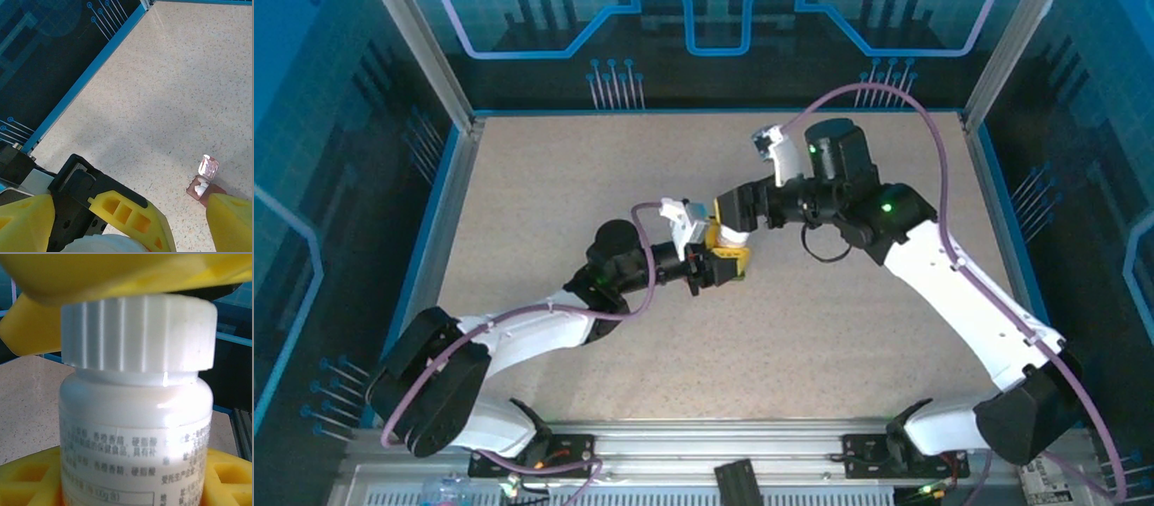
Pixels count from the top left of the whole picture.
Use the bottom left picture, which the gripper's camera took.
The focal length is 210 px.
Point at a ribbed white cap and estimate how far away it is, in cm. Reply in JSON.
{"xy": [137, 331], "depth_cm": 4.5}
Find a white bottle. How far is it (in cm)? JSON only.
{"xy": [135, 425], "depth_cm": 4.6}
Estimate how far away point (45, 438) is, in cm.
41.6
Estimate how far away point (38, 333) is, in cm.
9.5
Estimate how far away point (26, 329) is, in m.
0.093
